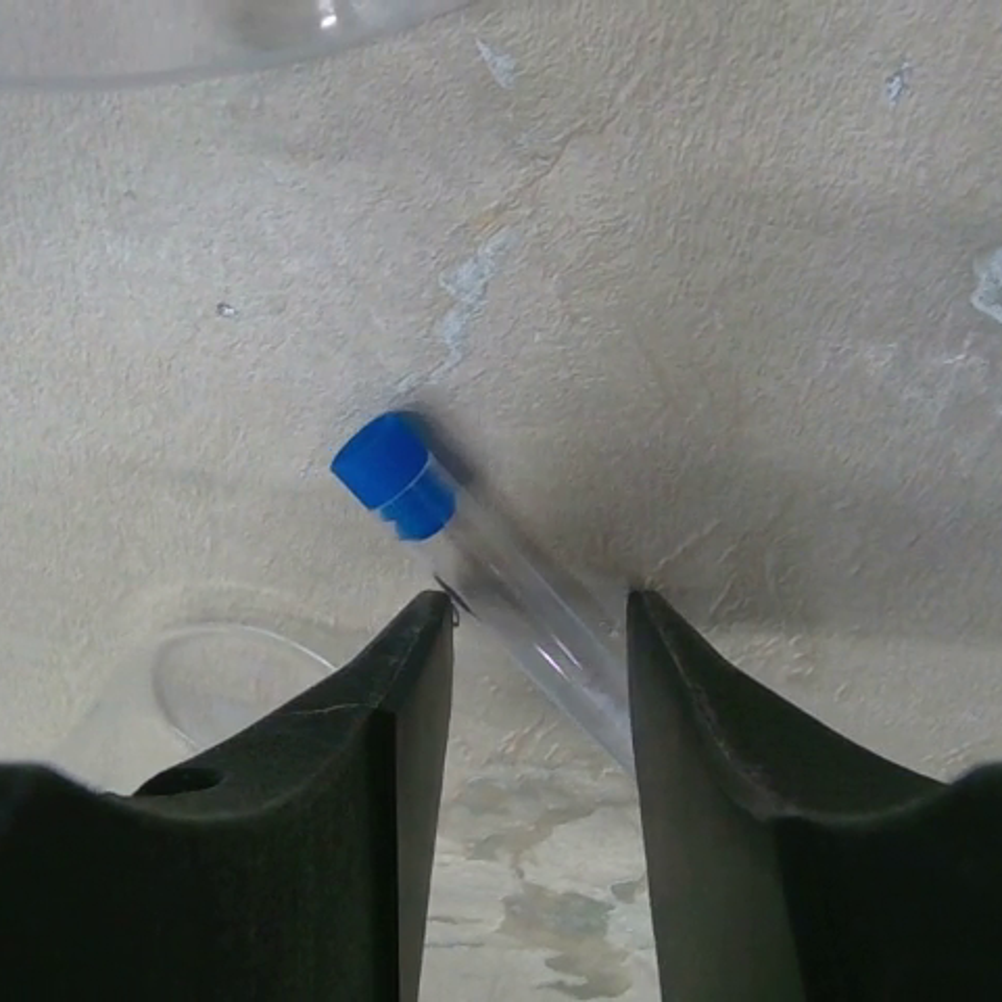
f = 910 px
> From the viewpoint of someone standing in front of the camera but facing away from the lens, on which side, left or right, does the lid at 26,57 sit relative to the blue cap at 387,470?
left
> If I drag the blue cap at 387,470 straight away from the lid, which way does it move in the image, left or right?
right
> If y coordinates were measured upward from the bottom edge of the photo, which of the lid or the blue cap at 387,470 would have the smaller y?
the blue cap
